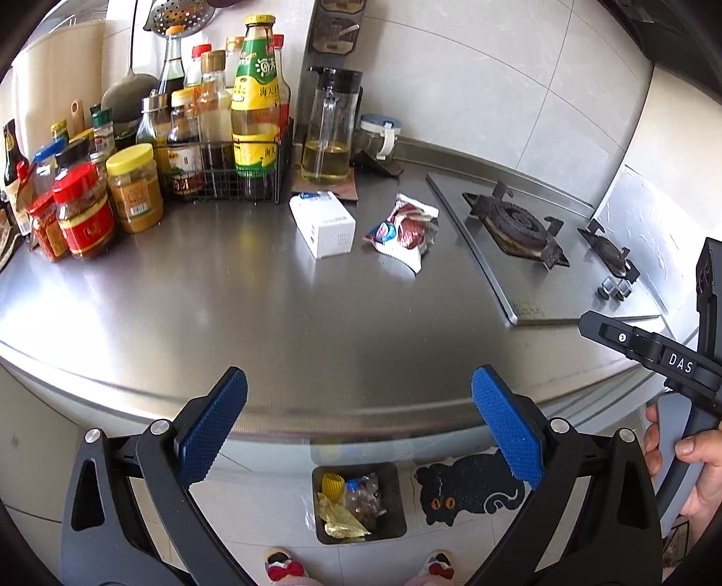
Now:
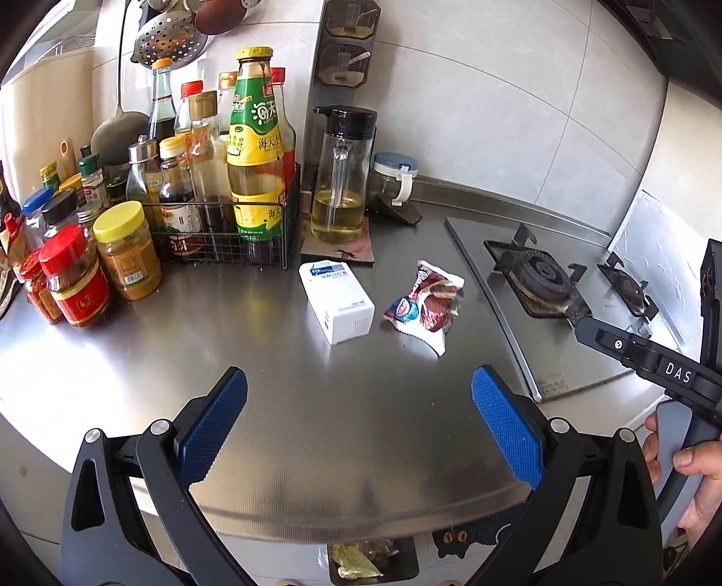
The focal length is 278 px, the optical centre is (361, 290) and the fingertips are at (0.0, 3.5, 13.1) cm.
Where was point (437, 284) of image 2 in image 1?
[413, 212]
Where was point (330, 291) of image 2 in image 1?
[317, 211]
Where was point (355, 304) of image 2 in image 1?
[338, 219]
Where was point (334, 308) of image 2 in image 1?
[320, 220]
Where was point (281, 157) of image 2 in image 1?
[278, 105]
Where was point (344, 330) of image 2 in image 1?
[328, 243]
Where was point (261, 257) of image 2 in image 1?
[256, 193]
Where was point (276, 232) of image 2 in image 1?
[271, 170]
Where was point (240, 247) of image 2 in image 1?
[237, 183]
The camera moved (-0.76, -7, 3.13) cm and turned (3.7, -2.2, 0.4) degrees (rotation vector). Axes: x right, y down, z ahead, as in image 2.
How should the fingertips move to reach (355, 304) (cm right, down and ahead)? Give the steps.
In image 1: (338, 219)
Lens distortion: small
With the camera's turn undone = (338, 219) rotated by (-3.7, 2.2, -0.4) degrees = (349, 238)
Shift in y = 238 - 304 = -66 px
Pixels from centre = 238 - 290 = -52 px
Depth = (focal length × move down - pixels from centre × move ahead) / shift = (278 × (-7) - (-52) × 3.13) / (-66) = (-1946 - (-162.76)) / (-66) = -1783.24 / (-66) = 27.0 cm
Right of the camera = (x - centre x) × depth / focal length = (355 - 361) × 27.0 / 278 = -0.6 cm
Down from the camera = (y - centre y) × depth / focal length = (304 - 290) × 27.0 / 278 = 1.4 cm
Offset = (right, down, depth) - fingertips = (-0.6, 1.4, 27.0) - (0.0, 3.5, 13.1) = (-0.6, -2.1, 13.9) cm
Would the fingertips close on that exact spot? no
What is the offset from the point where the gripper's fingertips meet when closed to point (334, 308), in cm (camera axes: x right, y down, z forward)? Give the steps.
In image 1: (320, 220)
Lens distortion: small
With the camera's turn undone = (320, 220) rotated by (-3.7, 2.2, -0.4) degrees = (331, 239)
Shift in y = 239 - 308 = -69 px
Pixels from centre = 239 - 290 = -51 px
Depth = (focal length × move down - pixels from centre × move ahead) / shift = (278 × (-7) - (-51) × 3.13) / (-69) = (-1946 - (-159.63)) / (-69) = -1786.37 / (-69) = 25.9 cm
Right of the camera = (x - centre x) × depth / focal length = (334 - 361) × 25.9 / 278 = -2.5 cm
Down from the camera = (y - centre y) × depth / focal length = (308 - 290) × 25.9 / 278 = 1.7 cm
Offset = (right, down, depth) - fingertips = (-2.5, 1.7, 25.9) - (0.0, 3.5, 13.1) = (-2.5, -1.8, 12.8) cm
Would the fingertips close on that exact spot? no
